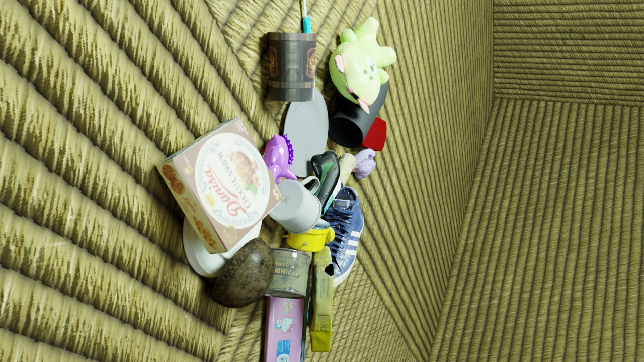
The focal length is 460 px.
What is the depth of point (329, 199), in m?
0.942
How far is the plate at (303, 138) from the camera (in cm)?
91.0
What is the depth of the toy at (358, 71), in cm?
98.2
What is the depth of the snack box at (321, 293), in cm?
92.4
